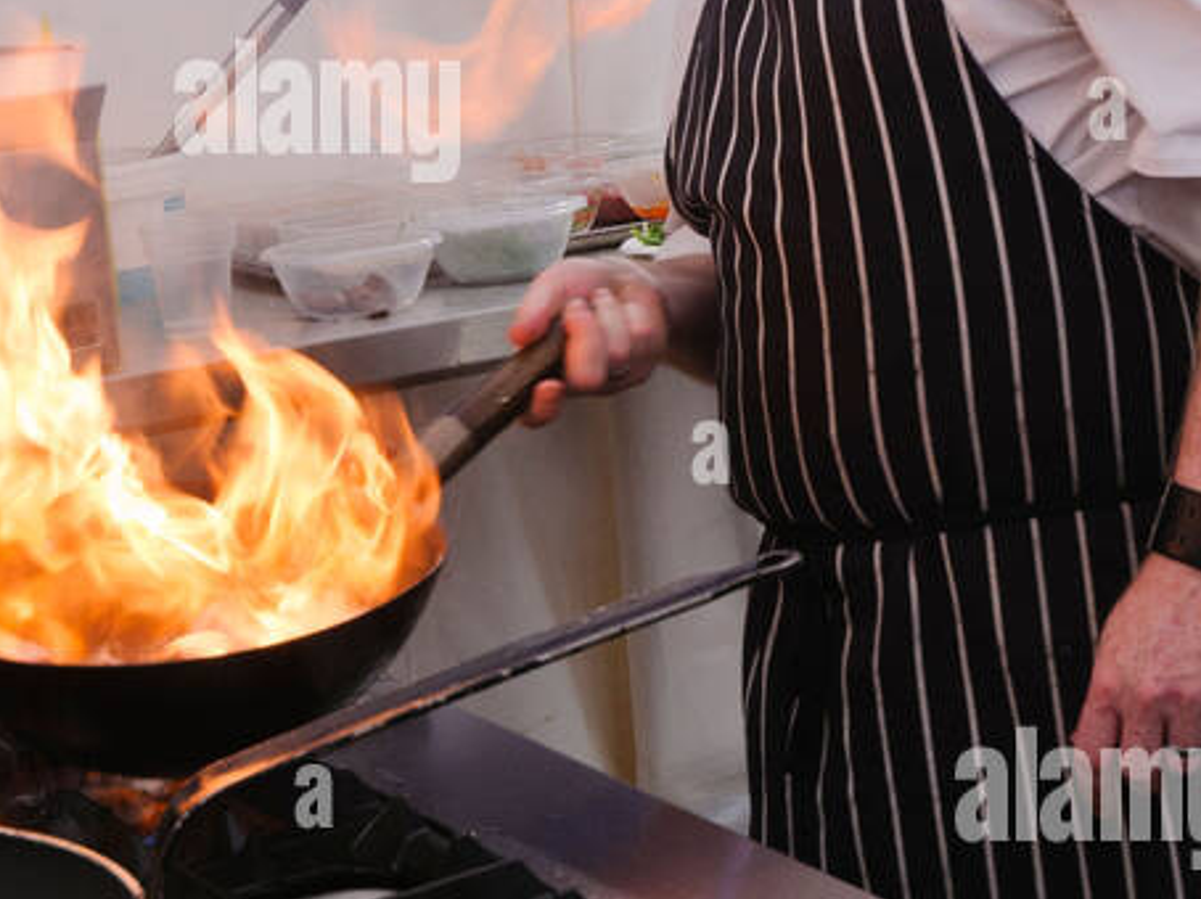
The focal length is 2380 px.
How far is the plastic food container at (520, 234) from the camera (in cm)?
283.6
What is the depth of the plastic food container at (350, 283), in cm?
267.8
